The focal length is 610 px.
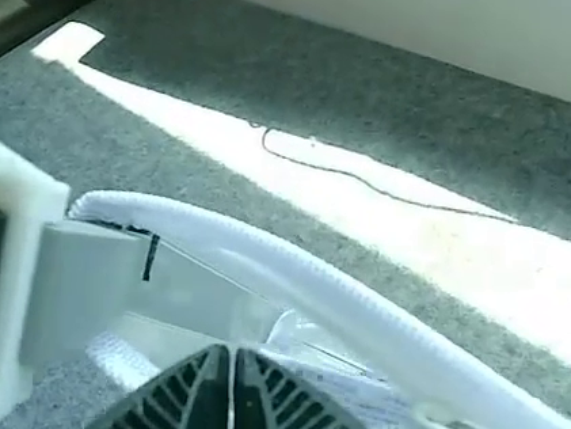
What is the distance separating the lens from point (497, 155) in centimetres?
41.8

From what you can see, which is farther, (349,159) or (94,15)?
(94,15)

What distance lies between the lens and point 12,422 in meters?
0.332

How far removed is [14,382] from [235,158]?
0.364 meters

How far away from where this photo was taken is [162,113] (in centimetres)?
50.6

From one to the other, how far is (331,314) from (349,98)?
36.8 centimetres

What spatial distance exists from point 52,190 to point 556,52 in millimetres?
416

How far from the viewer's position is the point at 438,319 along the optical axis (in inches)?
13.35

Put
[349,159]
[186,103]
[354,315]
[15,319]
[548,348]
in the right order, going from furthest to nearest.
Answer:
[186,103], [349,159], [548,348], [354,315], [15,319]

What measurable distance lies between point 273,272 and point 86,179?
360 mm

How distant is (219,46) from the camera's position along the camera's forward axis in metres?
0.559

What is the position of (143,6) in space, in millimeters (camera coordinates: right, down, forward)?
(-144, -210, 629)

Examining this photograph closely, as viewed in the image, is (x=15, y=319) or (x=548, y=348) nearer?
(x=15, y=319)

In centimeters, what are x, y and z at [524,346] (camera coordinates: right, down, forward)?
(12.5, 7.0, 32.1)

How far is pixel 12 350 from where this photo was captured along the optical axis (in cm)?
9.6

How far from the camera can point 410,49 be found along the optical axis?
1.685 feet

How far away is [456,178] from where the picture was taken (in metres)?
0.409

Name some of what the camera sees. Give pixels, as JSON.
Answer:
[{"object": "zip band", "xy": [366, 314]}]
